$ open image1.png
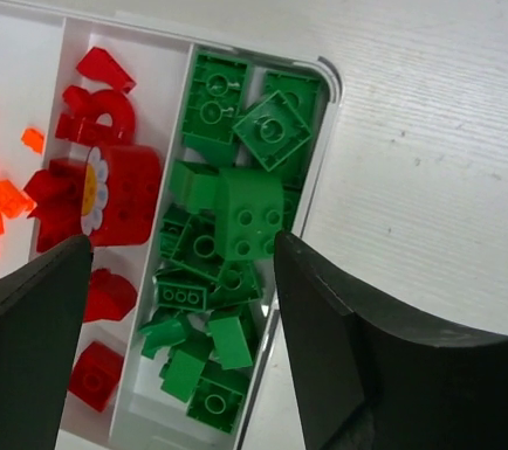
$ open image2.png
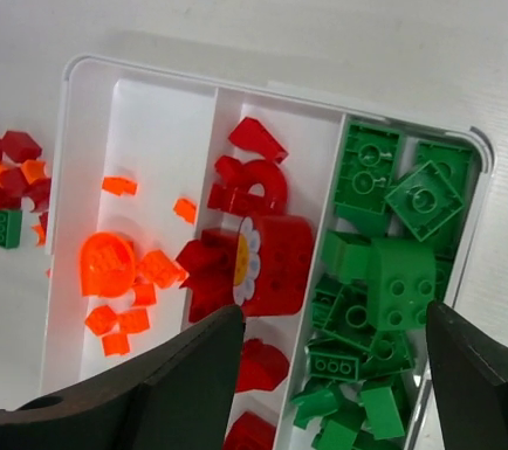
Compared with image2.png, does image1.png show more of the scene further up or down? down
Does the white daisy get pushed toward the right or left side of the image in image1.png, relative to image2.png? left
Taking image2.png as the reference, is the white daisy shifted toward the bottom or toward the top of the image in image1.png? toward the top
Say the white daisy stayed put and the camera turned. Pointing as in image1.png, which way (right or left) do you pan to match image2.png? left
